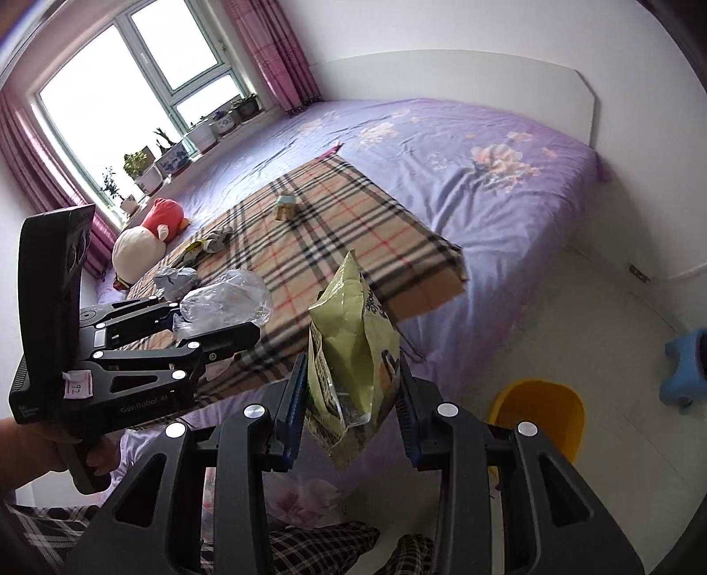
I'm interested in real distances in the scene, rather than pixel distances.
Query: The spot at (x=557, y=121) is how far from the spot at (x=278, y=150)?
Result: Estimated: 138.4 cm.
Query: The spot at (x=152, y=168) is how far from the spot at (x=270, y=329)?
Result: Estimated: 192.1 cm.
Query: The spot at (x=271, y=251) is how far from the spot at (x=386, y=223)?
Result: Estimated: 14.2 cm.
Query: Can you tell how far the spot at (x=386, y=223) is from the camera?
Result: Close to 26.9 cm.
